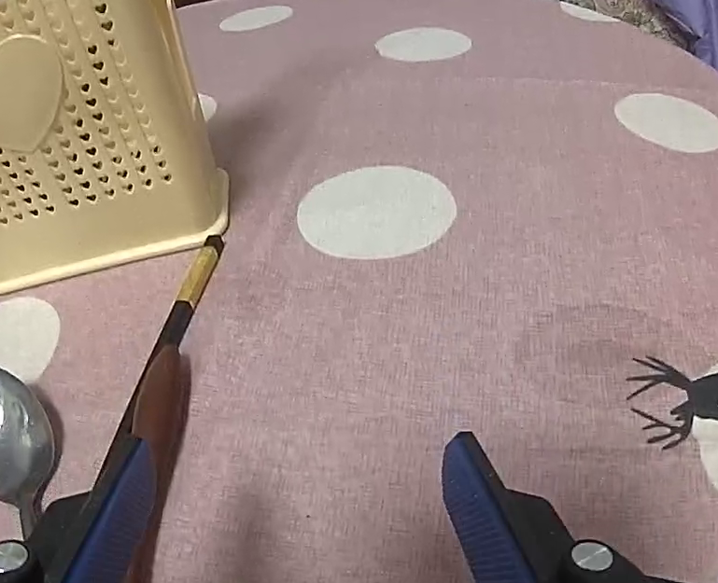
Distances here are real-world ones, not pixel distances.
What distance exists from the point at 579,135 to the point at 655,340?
0.461 feet

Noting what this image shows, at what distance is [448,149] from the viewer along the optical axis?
28.8cm

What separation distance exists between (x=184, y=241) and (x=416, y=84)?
184 mm

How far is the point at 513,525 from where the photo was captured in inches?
3.36

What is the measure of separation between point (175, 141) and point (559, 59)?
27.2 centimetres

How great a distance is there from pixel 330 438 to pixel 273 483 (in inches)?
0.91

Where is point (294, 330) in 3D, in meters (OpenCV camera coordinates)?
(-0.024, 0.015, 0.214)

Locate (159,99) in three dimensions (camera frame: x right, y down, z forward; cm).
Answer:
(-7.6, -7.5, 20.5)

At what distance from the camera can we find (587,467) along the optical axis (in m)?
0.159

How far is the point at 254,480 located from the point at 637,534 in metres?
0.118

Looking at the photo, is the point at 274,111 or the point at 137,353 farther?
the point at 274,111

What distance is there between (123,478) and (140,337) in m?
0.137

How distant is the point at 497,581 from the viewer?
0.084 m

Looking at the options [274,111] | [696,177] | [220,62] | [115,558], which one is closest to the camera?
[115,558]

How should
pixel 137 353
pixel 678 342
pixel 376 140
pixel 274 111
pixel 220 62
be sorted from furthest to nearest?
pixel 220 62, pixel 274 111, pixel 376 140, pixel 137 353, pixel 678 342

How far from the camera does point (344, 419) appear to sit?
0.599 feet

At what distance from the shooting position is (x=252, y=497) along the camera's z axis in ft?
0.544

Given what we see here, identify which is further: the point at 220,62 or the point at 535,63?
the point at 220,62

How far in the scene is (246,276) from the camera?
23.6cm

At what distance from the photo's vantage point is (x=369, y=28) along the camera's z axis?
0.431 metres

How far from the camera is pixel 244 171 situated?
0.974 feet

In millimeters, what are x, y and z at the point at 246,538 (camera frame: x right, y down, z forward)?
(-32, 73, 156)

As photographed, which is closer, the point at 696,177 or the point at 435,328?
the point at 435,328
